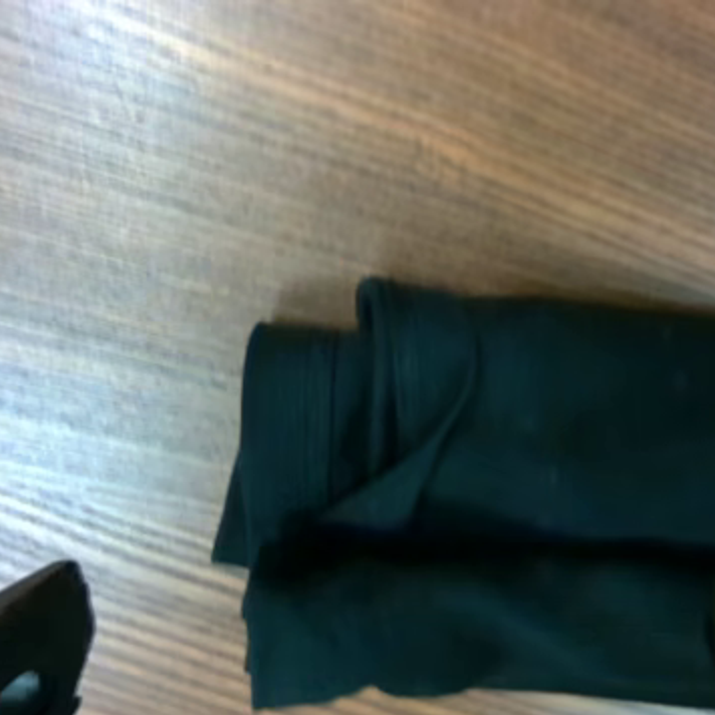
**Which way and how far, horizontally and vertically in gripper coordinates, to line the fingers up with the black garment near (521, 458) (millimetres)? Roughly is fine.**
Right by 34mm; down by 33mm

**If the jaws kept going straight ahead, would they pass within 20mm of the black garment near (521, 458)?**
Nope

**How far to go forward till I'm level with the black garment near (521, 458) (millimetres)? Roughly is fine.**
Approximately 83mm

